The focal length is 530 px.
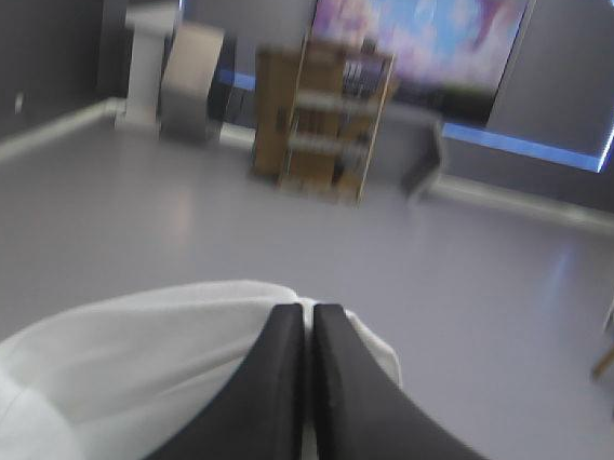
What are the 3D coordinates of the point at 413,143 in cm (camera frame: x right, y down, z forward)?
(112.1, -91.8, 560.6)

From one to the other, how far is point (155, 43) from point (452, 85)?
3049 mm

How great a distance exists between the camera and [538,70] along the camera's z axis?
5.140 meters

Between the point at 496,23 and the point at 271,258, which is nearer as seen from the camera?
the point at 271,258

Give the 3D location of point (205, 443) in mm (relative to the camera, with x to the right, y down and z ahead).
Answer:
(-13, 27, 69)

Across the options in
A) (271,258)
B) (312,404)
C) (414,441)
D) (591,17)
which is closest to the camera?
(414,441)

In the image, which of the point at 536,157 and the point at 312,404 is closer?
the point at 312,404

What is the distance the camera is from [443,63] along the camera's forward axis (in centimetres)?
532.8

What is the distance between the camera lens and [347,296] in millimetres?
2896

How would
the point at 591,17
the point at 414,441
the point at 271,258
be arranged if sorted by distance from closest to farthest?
the point at 414,441, the point at 271,258, the point at 591,17

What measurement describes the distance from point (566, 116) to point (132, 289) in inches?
177.04

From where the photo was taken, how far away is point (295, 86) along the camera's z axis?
190.60 inches

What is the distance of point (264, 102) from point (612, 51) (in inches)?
129.08

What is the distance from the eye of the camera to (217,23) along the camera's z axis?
221.67 inches

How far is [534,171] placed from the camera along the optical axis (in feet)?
18.074

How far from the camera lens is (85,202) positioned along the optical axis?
3440mm

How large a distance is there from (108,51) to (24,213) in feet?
10.866

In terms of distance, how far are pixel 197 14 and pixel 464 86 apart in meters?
2.913

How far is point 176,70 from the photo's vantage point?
5318 millimetres

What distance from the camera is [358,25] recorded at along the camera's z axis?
5355 millimetres

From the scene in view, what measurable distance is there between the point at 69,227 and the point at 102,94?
129.81 inches

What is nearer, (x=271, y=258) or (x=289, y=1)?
(x=271, y=258)

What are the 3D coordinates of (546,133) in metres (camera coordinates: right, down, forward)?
(2.361, -0.959, 5.305)
